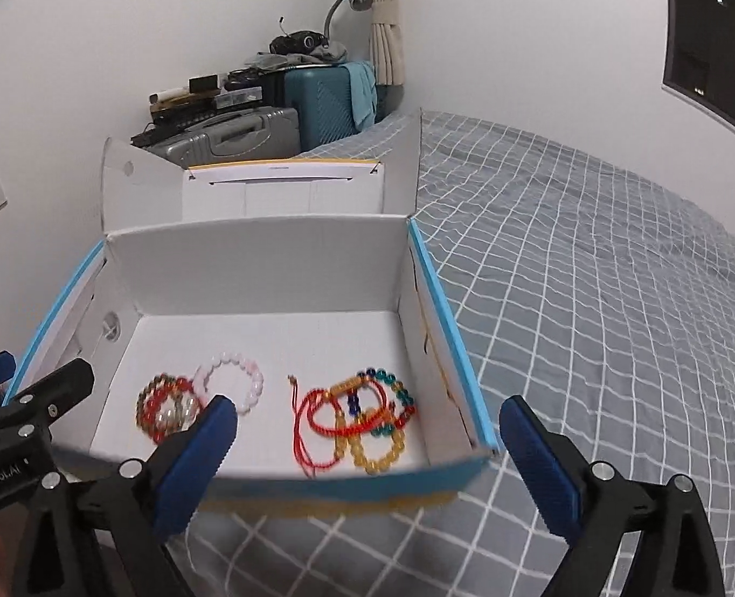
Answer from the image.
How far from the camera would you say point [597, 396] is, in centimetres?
28.6
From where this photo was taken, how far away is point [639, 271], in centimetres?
50.8
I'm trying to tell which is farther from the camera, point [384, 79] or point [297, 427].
point [384, 79]
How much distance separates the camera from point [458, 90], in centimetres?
102.4
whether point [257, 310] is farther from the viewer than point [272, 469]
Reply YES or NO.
YES
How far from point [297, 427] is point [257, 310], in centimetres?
15.4
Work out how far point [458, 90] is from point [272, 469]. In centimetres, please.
127.3
